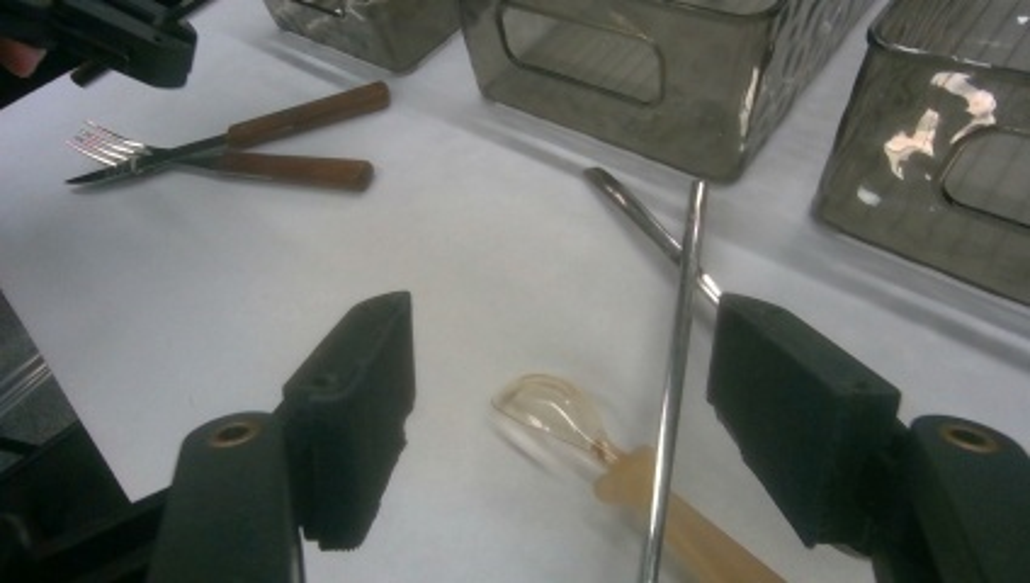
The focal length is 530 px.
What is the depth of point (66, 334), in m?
0.252
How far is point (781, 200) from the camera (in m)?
0.218
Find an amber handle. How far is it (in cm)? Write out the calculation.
Position in the image: (363, 100)
Endpoints: (228, 139), (386, 93)
Span in the image = √((386 - 228)² + (139 - 93)²) = 165 px
Actual span ≈ 9.7 cm
Depth = focal length · actual span / span in the image = 530 · 9.7 / 165 = 31.2 cm
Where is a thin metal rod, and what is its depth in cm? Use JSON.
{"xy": [695, 210], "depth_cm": 22.2}
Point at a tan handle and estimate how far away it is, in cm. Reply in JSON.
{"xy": [705, 559], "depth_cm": 14.7}
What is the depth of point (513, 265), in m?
0.226
